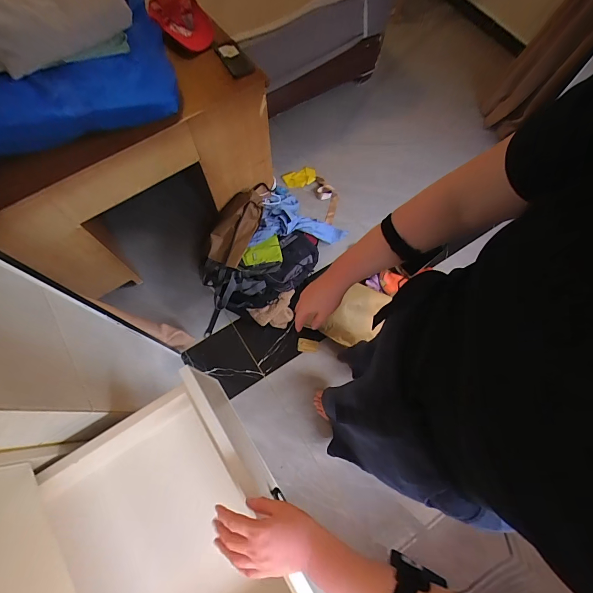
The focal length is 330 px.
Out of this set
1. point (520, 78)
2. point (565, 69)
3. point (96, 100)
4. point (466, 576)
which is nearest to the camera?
point (96, 100)

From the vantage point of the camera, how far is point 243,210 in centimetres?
148.7

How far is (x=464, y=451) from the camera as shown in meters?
0.366

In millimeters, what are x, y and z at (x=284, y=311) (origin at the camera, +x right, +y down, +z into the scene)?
(-54, 69, 1512)

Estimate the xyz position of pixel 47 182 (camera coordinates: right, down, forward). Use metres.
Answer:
(-0.729, -0.332, 0.966)

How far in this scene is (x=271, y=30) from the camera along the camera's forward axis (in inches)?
51.72

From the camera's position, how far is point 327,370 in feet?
4.736

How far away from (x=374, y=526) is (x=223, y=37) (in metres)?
1.867

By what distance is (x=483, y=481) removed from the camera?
0.345m

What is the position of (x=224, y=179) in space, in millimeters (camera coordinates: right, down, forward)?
(-312, -504, 1424)

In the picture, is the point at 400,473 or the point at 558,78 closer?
the point at 400,473

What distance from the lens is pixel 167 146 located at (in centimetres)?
110.6

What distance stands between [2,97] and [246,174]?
84.8cm

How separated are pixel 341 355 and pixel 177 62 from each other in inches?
45.75

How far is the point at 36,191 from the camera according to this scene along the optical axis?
958 mm

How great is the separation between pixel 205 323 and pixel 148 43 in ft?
3.558

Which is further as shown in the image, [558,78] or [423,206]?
[558,78]

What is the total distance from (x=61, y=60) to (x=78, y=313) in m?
0.660

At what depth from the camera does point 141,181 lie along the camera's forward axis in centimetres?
113.2

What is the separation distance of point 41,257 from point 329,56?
5.030 feet

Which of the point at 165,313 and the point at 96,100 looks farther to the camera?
the point at 165,313

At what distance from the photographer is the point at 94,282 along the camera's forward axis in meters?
1.347

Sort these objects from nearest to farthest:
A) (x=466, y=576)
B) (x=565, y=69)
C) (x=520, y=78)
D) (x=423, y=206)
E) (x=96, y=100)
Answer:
(x=423, y=206), (x=96, y=100), (x=466, y=576), (x=565, y=69), (x=520, y=78)
